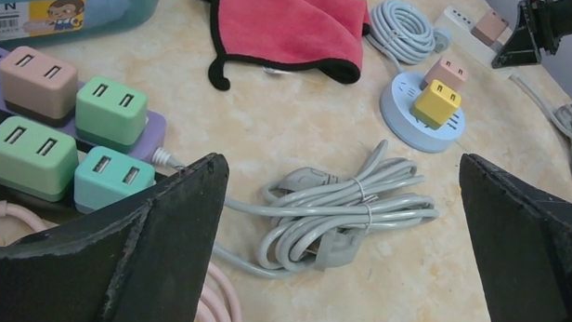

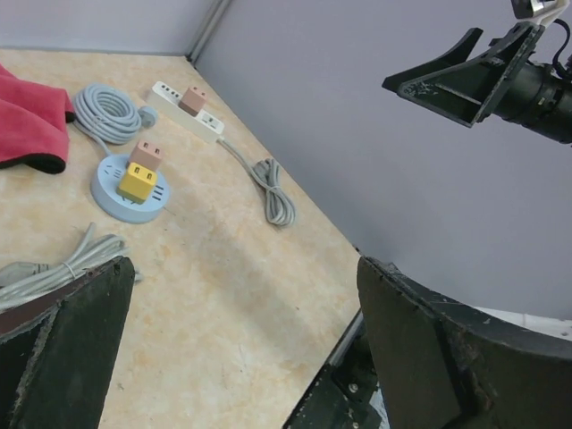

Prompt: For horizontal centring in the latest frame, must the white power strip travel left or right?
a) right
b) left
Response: a

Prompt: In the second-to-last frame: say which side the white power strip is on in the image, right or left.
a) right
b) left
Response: a

